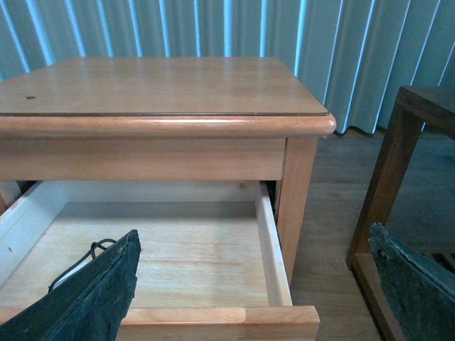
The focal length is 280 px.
1. In the wrist cam view, is the drawer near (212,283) up or down from where the gripper points, and by how much? (Unit: metres) Answer in a sentence.
Moving 0.235 m down aligns it.
2. Would a move to the left bring the gripper in line with the drawer? True or false?
true
3. How far forward must the end effector still travel before its fingertips draw even with the drawer? (Unit: metres) Tell me briefly.
The drawer: 0.168 m.
